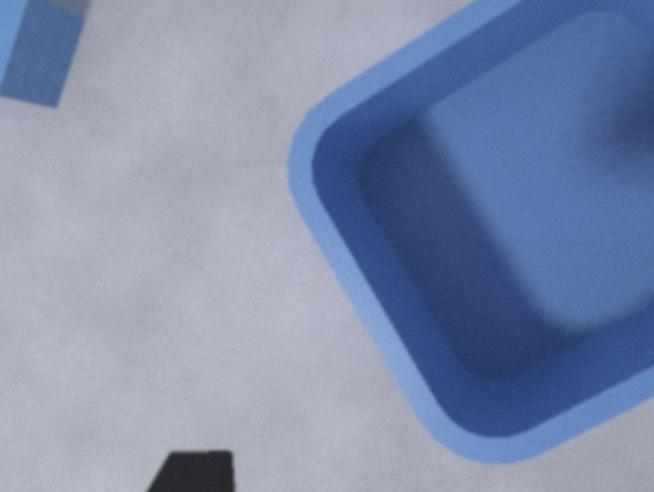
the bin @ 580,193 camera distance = 261 millimeters.
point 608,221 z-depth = 259 millimeters.
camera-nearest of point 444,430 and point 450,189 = Point 444,430.
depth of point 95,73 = 301 millimeters.
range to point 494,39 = 222 millimeters.
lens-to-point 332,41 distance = 280 millimeters.
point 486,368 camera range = 270 millimeters.
